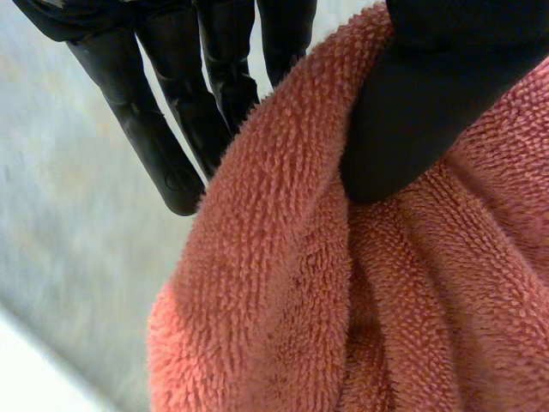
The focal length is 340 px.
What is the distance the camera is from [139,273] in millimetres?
489

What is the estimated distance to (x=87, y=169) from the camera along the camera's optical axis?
0.476 m

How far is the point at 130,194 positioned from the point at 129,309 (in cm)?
16.7

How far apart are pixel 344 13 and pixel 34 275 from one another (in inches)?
25.12

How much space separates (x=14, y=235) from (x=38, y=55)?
0.252 meters

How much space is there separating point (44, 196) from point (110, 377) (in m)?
0.270

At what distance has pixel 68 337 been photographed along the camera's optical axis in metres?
0.464

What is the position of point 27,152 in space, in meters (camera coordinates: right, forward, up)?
(-0.341, 0.458, 0.078)

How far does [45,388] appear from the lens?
16.42 inches

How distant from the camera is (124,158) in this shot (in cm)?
48.9

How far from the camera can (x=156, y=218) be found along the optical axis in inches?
19.57

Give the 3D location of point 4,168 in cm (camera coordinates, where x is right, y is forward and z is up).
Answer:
(-36.6, 45.1, 5.4)

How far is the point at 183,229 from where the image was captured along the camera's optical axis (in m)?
0.506

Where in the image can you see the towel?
(343,300)

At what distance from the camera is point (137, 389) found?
0.483m
